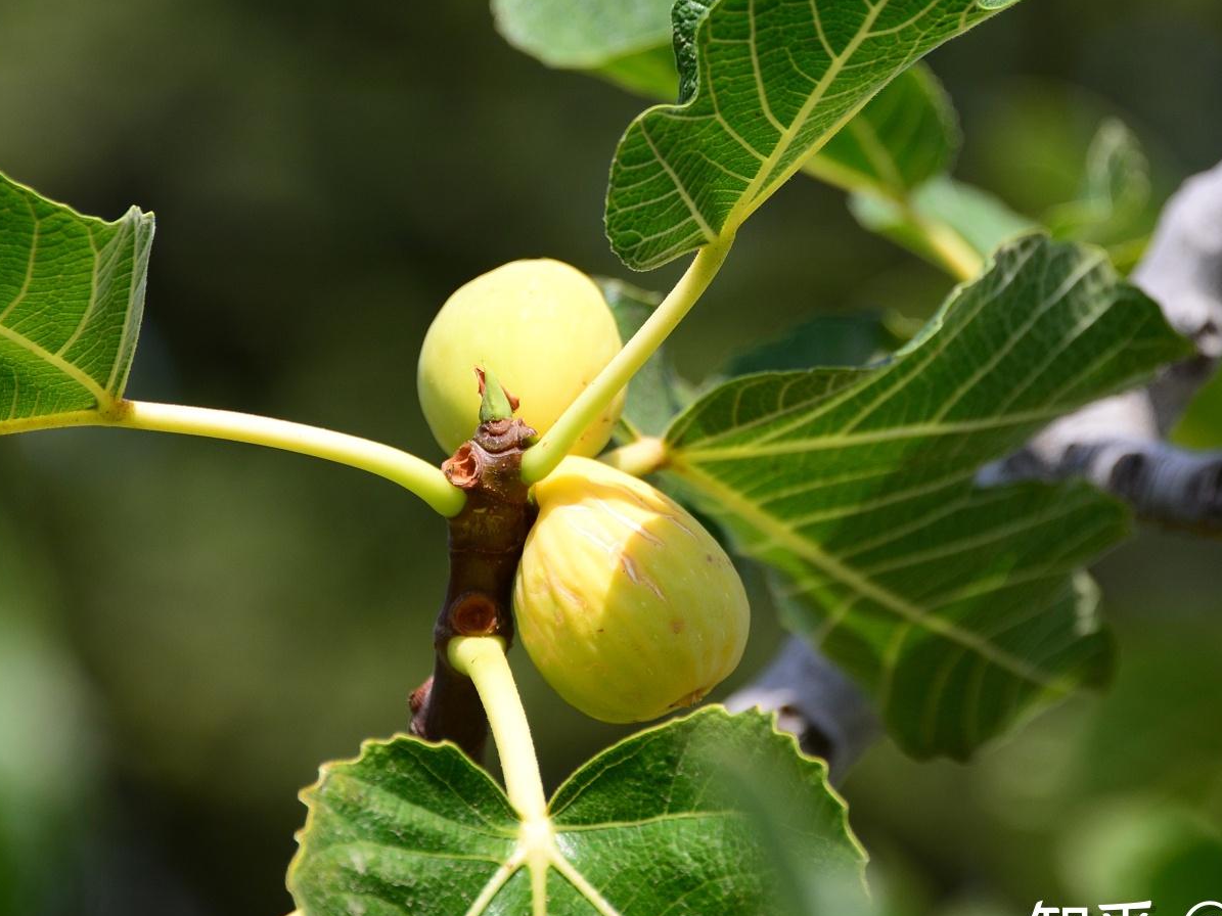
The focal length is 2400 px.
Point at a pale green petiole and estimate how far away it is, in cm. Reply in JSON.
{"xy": [249, 436], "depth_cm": 39.2}
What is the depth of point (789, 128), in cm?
36.6
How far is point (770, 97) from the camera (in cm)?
36.3
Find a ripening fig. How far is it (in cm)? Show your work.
Location: (626, 597)
Edge pixels: (554, 469), (686, 705)
Size in pixels = sqrt((686 - 554)^2 + (705 - 469)^2) = 270 px
Actual size: about 4.3 cm
Depth = focal length * actual size / size in pixels = 2400 * 4.3 / 270 = 38.2 cm
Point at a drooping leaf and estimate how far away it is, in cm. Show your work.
Location: (919, 504)
Edge pixels: (844, 668), (1070, 248)
Size in pixels = sqrt((1070 - 844)^2 + (668 - 248)^2) = 477 px
Actual size: about 8.8 cm
Depth = focal length * actual size / size in pixels = 2400 * 8.8 / 477 = 44.3 cm
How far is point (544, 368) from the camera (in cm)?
40.4
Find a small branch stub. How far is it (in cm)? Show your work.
Location: (480, 567)
Edge pixels: (446, 739), (496, 378)
Size in pixels = sqrt((496 - 446)^2 + (739 - 378)^2) = 364 px
Actual size: about 6.0 cm
Depth = focal length * actual size / size in pixels = 2400 * 6.0 / 364 = 39.6 cm
